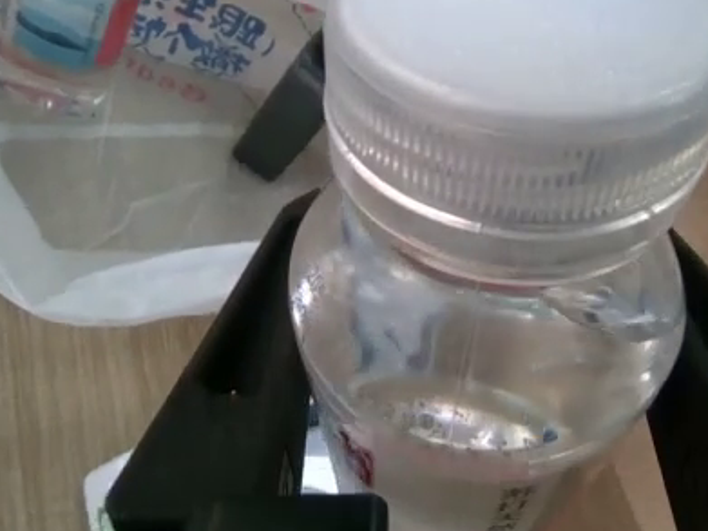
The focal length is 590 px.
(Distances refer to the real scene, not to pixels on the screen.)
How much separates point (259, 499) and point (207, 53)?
15.01 inches

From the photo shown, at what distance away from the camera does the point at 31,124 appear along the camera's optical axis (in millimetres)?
334

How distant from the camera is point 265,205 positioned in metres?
0.382

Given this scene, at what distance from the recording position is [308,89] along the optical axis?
1.068 ft

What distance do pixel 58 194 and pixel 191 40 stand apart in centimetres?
13.8

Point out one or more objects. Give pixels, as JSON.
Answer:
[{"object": "bottle", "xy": [504, 243]}]

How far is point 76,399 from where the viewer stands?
0.932 feet

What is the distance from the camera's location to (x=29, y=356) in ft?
0.928

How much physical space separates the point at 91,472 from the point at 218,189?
17.2 centimetres

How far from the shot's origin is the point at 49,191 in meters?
0.322

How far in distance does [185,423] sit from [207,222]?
0.954ft

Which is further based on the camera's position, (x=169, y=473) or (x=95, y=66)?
(x=95, y=66)

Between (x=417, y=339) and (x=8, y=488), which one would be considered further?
(x=8, y=488)

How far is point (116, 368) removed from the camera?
299mm

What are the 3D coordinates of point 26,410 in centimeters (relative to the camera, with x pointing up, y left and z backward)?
(-6.2, 14.1, -27.3)

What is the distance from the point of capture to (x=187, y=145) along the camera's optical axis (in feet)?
1.230

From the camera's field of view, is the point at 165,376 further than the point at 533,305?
Yes

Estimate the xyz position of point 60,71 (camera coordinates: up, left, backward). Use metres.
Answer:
(0.100, 0.149, -0.313)
